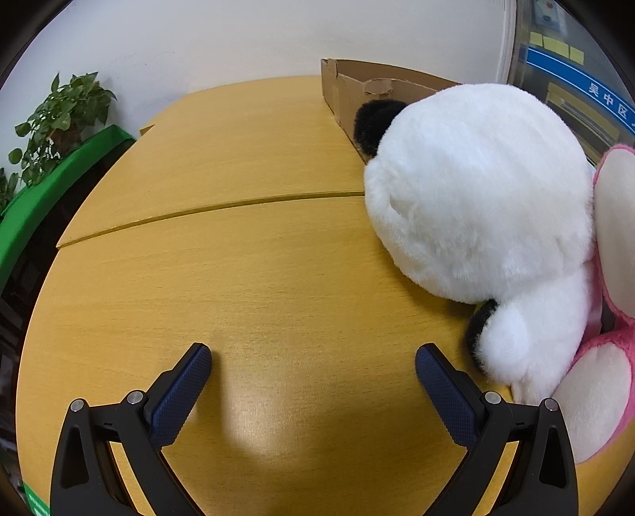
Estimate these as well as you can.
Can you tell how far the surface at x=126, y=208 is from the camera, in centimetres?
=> 18.6
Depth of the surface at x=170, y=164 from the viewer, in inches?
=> 9.2
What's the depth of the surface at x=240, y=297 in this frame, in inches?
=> 5.4
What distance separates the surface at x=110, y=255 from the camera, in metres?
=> 0.150
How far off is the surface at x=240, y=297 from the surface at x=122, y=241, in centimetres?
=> 13.0
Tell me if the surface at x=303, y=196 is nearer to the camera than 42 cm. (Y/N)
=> Y
